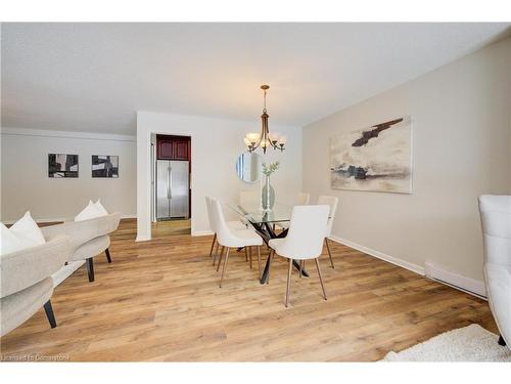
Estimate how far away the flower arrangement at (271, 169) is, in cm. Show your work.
Endpoints: (261, 166), (279, 166)
Actual size ~ 24.6 cm
Size in the image = 279 - 261 = 18 px
Focal length ~ 210 px
Depth = focal length * actual size / size in the image = 210 * 24.6 / 18 = 287.0 cm
